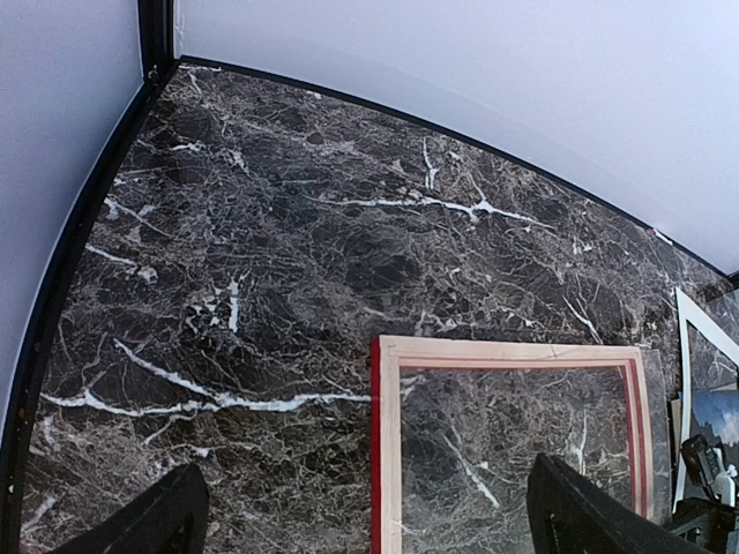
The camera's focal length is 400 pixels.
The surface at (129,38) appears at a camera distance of 0.308 meters.
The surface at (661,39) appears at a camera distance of 0.280 meters.
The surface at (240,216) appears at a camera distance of 0.311 meters.
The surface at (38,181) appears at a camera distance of 0.240 meters.
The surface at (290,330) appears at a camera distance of 0.290 meters.
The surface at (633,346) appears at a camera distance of 0.409 meters.
